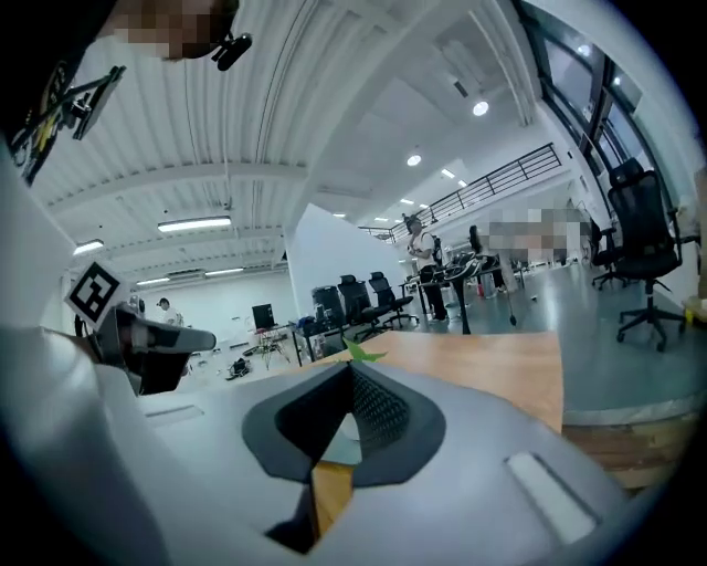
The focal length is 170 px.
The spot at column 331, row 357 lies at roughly 0.9 meters from the camera.
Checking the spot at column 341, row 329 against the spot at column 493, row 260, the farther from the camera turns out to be the spot at column 341, row 329.
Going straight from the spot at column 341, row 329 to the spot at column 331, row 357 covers 1.1 meters.
